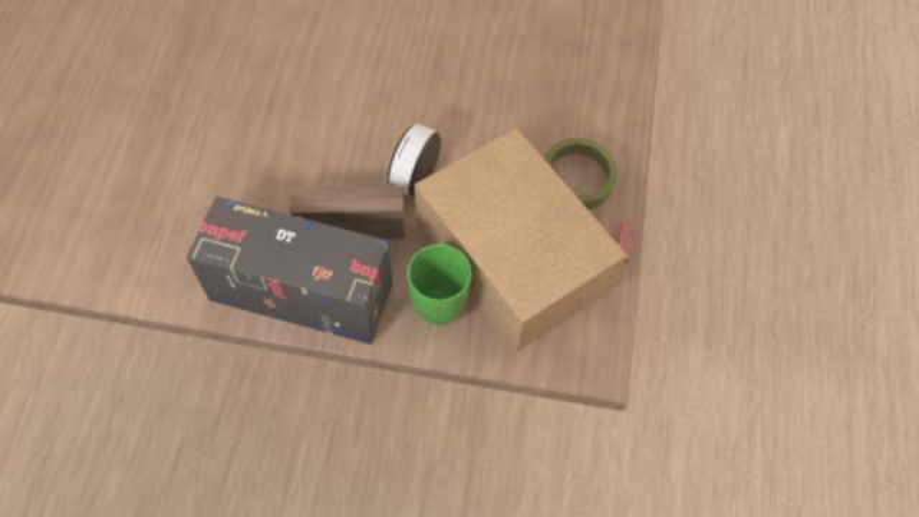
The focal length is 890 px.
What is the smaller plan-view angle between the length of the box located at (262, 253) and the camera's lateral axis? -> 16°
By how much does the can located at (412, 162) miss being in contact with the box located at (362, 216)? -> 11mm
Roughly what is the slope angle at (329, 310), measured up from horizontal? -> 90°
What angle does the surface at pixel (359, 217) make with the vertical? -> 2°
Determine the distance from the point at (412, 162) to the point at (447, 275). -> 138mm
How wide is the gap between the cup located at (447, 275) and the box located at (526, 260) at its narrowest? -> 7mm
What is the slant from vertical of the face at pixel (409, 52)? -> 90°
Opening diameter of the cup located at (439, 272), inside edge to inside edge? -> 65mm
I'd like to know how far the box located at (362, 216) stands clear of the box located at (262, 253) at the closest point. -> 24mm
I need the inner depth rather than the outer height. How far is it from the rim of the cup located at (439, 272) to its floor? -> 89mm
